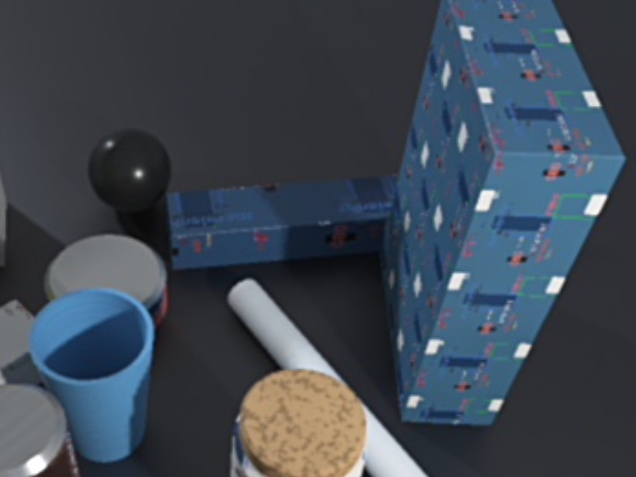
From the camera, how far is the ball located at <129, 169>? A rough figure will do. Answer in a sentence. It's about 59 centimeters away.
Please estimate how far the spot at <61, 50> lies from the spot at <281, 323>. A rough figure will do. Tell me briefly. About 43 centimeters, straight-line.
Distance from camera: which is greater, the spot at <246, 202> or the spot at <61, 50>? Tell me briefly. Looks like the spot at <61, 50>.
Order the spot at <261, 316> and the spot at <420, 30> by distance to the camera: which is closest? Tell me briefly. The spot at <261, 316>, I think.
Tell me the distance from the viewpoint to the spot at <259, 46>. A rough figure will do. Tell me briefly. Roughly 83 centimeters from the viewpoint.
Give me the range from the camera to the spot at <281, 323>. A rough figure will do. Tell me briefly. Close to 54 centimeters.
Depth reading at the spot at <484, 334>? A rough figure will do. Tell me briefly. Roughly 46 centimeters from the viewpoint.
